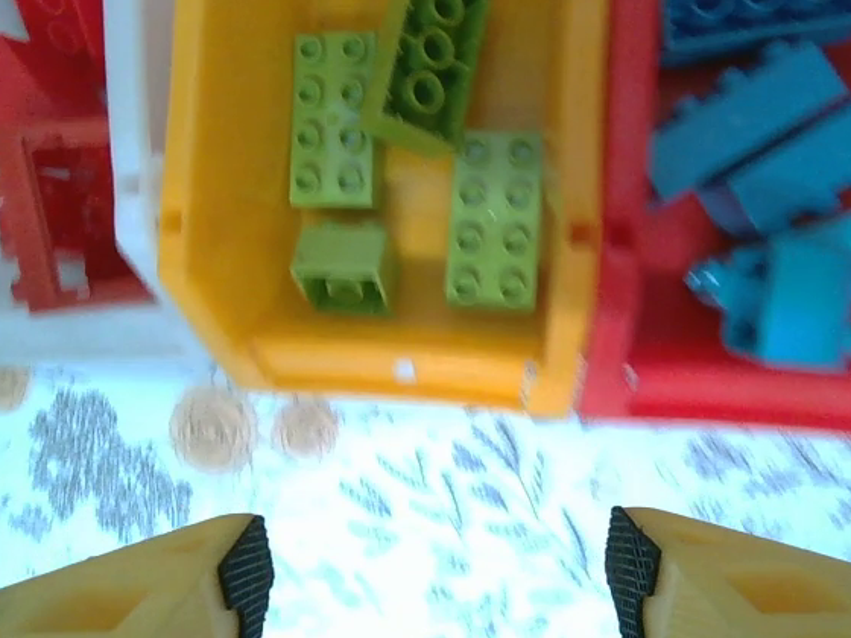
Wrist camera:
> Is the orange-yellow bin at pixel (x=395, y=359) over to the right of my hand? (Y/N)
N
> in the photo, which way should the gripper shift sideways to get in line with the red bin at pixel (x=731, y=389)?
right
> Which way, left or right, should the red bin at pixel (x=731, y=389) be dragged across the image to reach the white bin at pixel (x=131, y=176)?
left
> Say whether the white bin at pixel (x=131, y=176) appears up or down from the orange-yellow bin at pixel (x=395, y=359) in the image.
up
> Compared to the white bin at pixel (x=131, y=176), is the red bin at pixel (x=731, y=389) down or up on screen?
down
